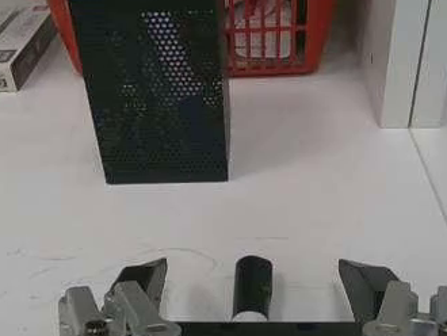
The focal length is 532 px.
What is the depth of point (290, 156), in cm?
31.4
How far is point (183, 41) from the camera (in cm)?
25.1
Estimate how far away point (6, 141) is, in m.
0.342
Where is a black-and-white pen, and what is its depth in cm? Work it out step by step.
Position in the image: (248, 287)
Opposite edges: (235, 286), (271, 289)
Size in the image = √((271 − 235)² + (289 − 286)²) = 36 px
True size ≈ 1.5 cm
Distance = focal length × true size / size in the image = 532 × 1.5 / 36 = 22.2 cm
